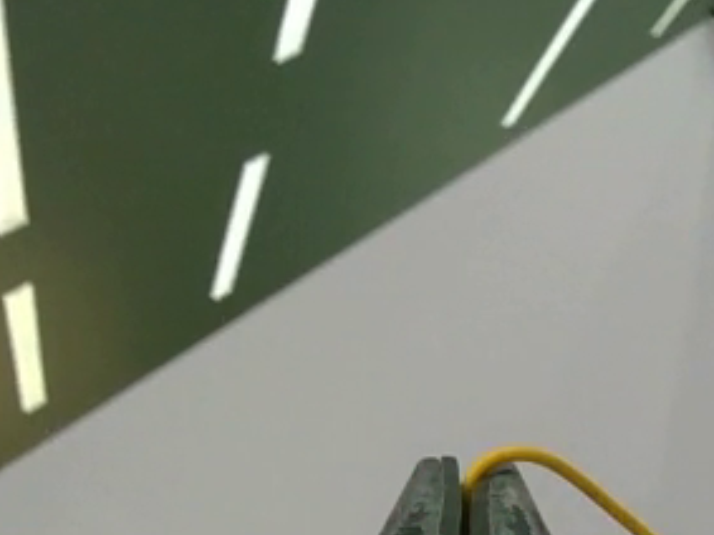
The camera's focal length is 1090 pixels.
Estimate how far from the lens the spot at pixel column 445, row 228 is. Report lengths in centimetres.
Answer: 85.1 centimetres
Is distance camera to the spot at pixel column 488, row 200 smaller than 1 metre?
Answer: Yep
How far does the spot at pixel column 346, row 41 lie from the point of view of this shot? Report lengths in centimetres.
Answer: 304.4 centimetres
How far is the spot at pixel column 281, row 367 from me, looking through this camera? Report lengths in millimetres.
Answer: 778 millimetres
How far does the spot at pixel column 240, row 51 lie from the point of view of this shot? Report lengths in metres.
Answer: 2.857 metres
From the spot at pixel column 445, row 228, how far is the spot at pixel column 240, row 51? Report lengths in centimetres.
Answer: 210.0 centimetres
